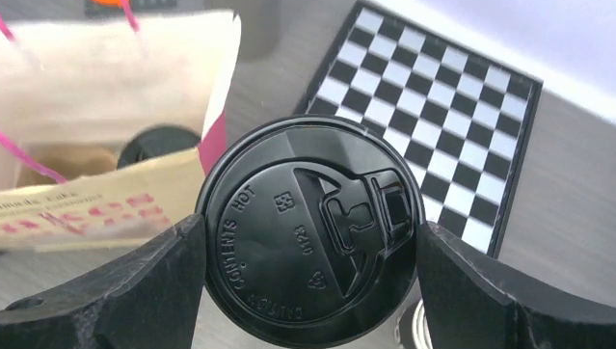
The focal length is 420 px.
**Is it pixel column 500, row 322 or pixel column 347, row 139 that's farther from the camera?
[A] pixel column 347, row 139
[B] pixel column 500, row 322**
[A]

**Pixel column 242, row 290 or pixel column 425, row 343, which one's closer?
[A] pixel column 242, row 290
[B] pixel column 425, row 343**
[A]

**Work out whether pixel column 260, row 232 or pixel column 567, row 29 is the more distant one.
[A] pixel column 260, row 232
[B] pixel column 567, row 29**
[B]

